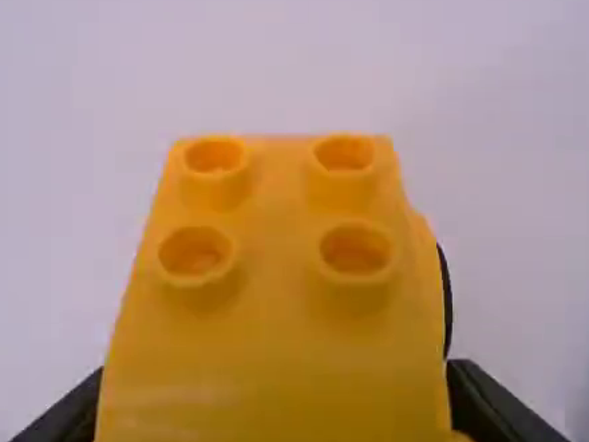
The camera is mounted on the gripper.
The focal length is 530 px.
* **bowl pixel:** No bowl in view.
* **pixel of the yellow block car:** 275,330
